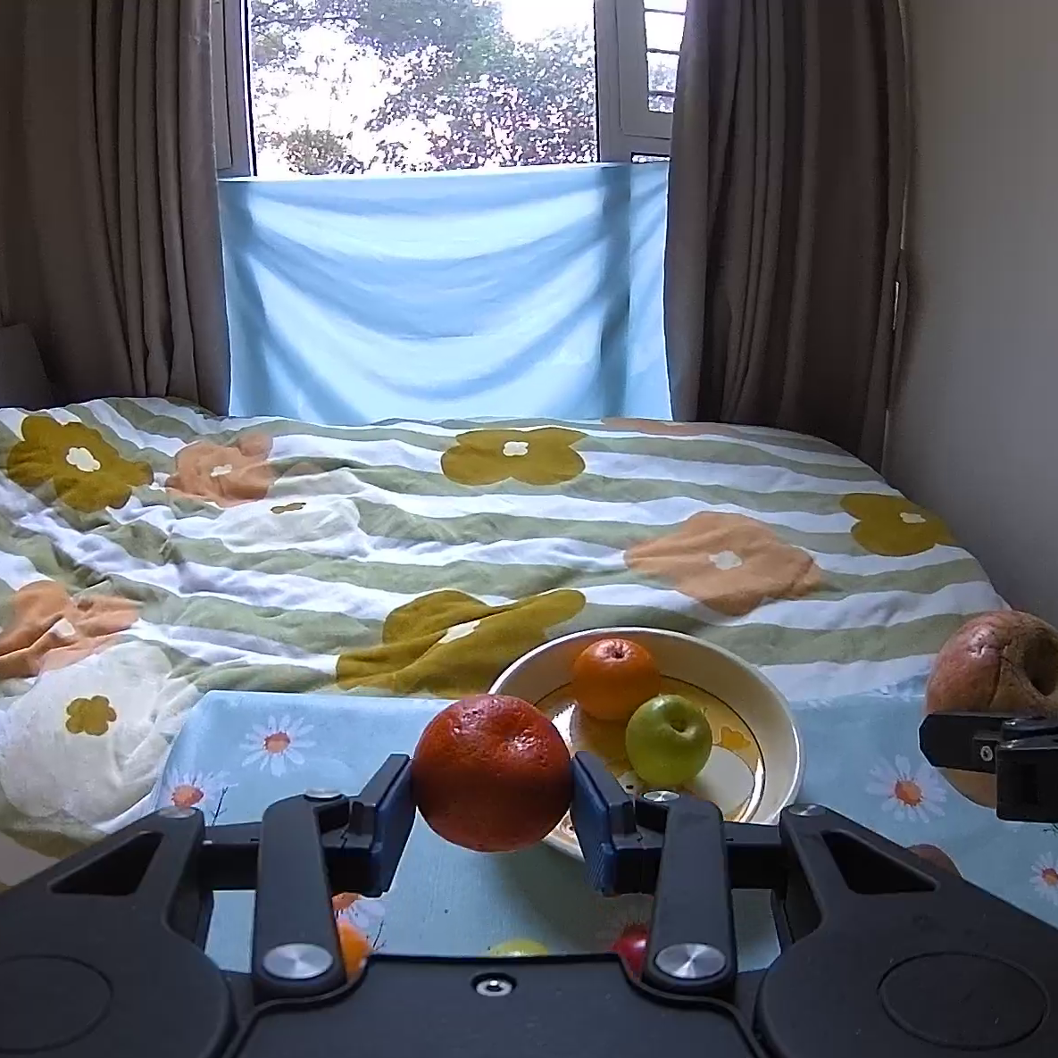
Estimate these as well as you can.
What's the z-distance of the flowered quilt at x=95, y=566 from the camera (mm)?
963 mm.
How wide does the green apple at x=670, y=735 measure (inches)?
2 in.
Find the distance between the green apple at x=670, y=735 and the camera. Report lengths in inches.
14 in.
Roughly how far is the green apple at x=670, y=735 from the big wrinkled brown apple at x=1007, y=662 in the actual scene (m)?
0.21 m.
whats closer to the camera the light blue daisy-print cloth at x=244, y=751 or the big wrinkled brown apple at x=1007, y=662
The big wrinkled brown apple.
